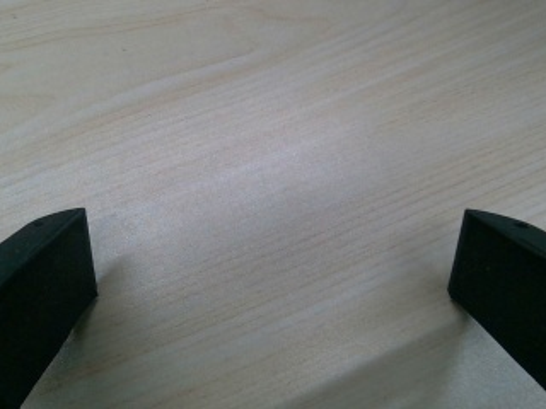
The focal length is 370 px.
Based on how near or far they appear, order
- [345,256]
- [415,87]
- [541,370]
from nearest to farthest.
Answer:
[541,370], [345,256], [415,87]

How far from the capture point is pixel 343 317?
95 mm

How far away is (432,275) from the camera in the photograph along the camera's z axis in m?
0.10

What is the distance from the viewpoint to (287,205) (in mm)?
108

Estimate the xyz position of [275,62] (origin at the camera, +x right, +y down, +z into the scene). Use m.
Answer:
(0.001, -0.052, 0.135)

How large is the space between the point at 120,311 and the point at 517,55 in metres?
0.17

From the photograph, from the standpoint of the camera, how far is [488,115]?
132mm

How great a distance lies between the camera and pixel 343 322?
9.5 centimetres

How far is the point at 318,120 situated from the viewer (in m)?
0.12

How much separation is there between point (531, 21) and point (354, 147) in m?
0.10

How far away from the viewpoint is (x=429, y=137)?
0.410 ft

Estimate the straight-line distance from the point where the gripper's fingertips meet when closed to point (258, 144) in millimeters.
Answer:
27

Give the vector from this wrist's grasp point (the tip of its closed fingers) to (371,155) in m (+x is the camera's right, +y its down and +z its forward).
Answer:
(0.031, -0.023, 0.005)

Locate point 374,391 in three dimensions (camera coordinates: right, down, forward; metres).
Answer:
(0.023, 0.044, 0.088)

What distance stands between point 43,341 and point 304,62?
118 mm

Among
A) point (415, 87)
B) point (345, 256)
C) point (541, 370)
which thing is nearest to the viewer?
point (541, 370)

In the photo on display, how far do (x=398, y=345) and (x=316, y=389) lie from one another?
23mm

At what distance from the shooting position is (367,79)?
0.442 feet

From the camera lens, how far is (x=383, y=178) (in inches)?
4.56

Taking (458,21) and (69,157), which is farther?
(458,21)

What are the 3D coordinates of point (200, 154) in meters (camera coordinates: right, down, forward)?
(-0.023, -0.016, 0.114)

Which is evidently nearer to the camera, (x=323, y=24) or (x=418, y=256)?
(x=418, y=256)

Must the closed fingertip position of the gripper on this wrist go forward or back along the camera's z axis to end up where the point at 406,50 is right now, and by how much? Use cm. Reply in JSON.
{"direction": "forward", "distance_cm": 3.0}

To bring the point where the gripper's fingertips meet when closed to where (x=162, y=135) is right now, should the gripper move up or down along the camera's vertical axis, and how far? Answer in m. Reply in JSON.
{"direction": "up", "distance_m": 0.030}

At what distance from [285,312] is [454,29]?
131 mm

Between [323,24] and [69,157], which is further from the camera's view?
[323,24]

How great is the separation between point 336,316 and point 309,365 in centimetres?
1.4
